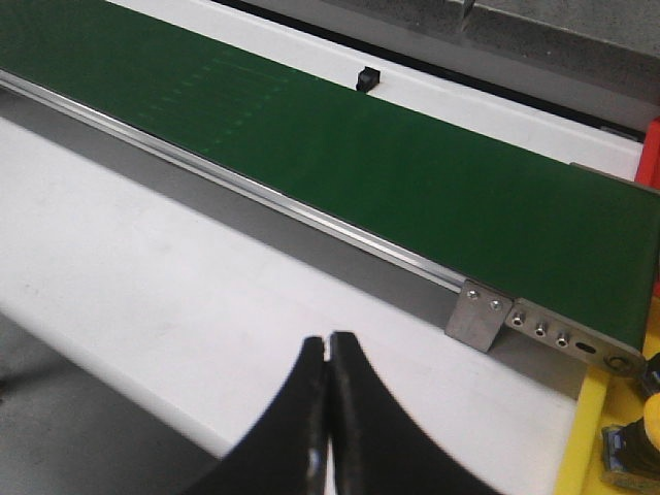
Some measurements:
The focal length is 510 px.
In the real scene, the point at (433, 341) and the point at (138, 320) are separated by 22.3 cm, point to point.
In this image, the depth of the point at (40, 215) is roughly 45.3 cm.
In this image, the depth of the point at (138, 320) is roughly 38.7 cm.
